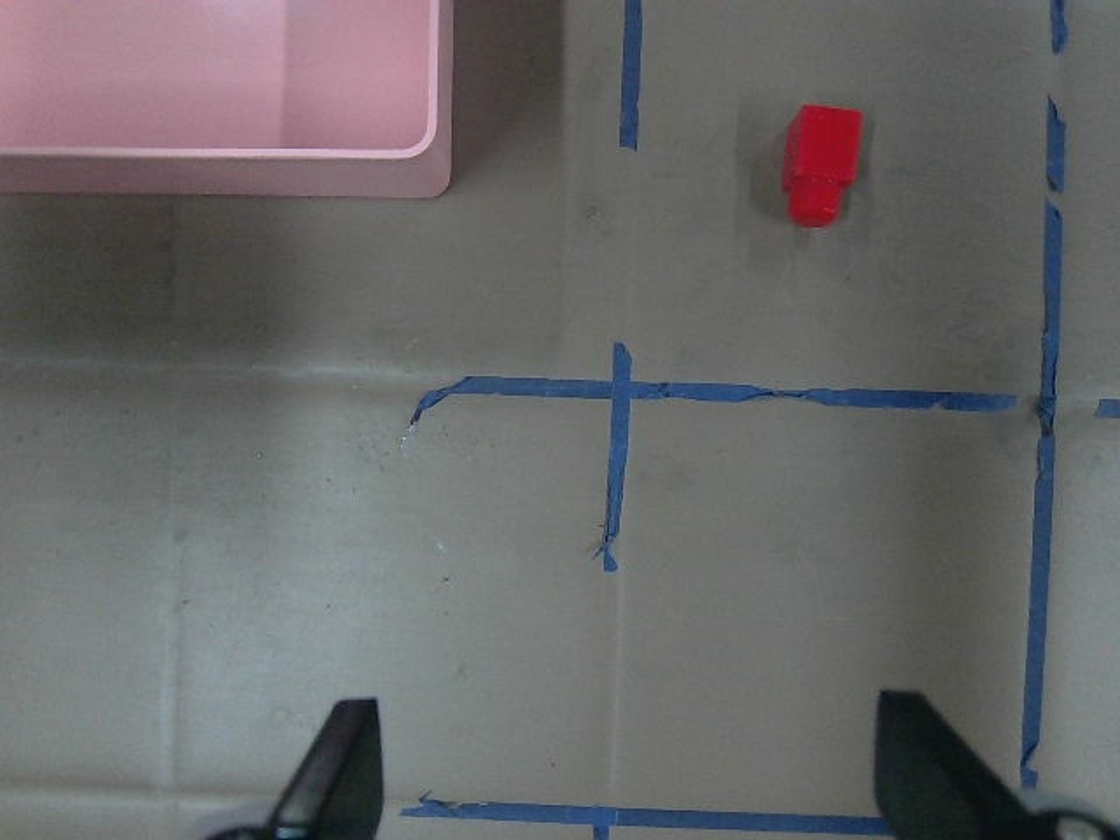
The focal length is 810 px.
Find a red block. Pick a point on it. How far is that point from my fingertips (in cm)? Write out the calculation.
Where the fingertips would meet: at (623, 713), depth ≈ 16.0 cm
Red block: at (819, 161), depth ≈ 42.1 cm
Ahead = object depth − fingertip depth = 42.1 − 16.0 = 26.1 cm
Right of the fingertips ≈ 12.1 cm
Down from the fingertips ≈ -19.1 cm
Total distance = √(ahead² + right² + down²) = √(26.1² + 12.1² + (-19.1)²) = 34.5 cm
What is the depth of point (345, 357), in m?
0.457
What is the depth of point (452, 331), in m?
0.456
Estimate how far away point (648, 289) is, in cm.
45.5
